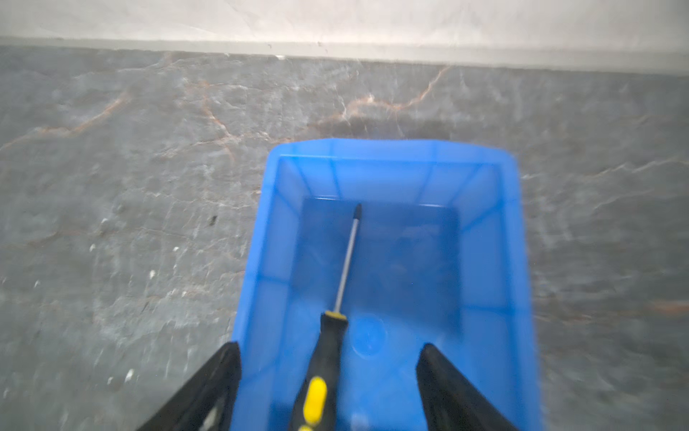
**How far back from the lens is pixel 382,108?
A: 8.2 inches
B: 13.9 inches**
A: 8.2 inches

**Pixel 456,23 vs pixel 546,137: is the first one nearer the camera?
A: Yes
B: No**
B: No

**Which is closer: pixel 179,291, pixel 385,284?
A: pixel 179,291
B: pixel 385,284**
B: pixel 385,284

